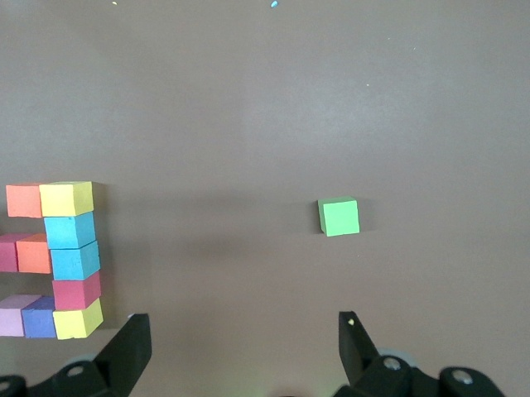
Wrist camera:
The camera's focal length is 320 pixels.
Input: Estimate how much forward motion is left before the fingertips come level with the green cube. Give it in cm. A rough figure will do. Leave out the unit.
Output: 40
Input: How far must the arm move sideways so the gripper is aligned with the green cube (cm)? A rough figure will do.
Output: right: 14
